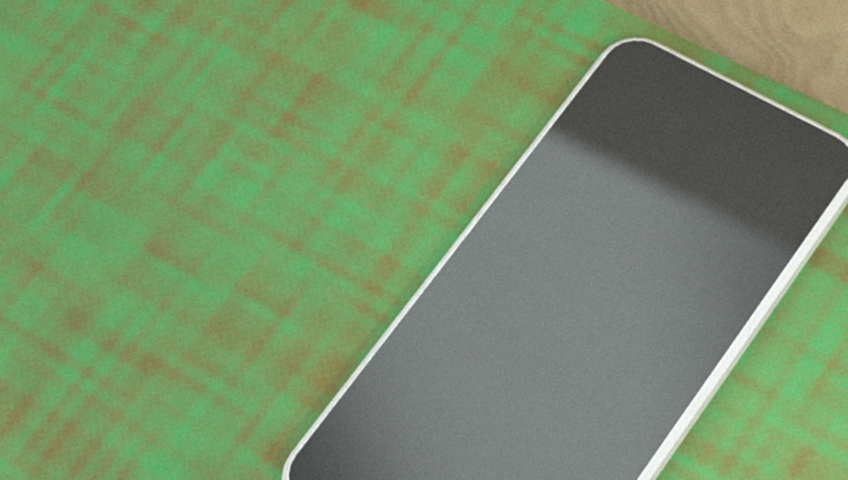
Input: In this picture, how far from the camera is the spot at 827,0, in mm?
Output: 465 millimetres.
Input: Is the spot at 659,322 at less than 250 millimetres from the camera? True or false?
Output: False.
Input: Distance of the spot at 359,391 from the lens, in mm?
Output: 471 millimetres.
Input: Give the depth of the spot at 498,242 relative to the camera. Give it in mm.
Output: 486 millimetres.
Input: For this image, is the spot at 537,476 less than 1000 millimetres away from the camera? True or false?
Output: True.
Input: What's the as-the-crow-flies distance from the spot at 192,55 to the spot at 498,242, in mm?
Output: 111 millimetres.
Input: What depth does the camera see the spot at 192,55 at, in mm?
Output: 537 millimetres.
Input: How much distance separates the camera from the spot at 466,316, in mm?
Output: 477 millimetres.
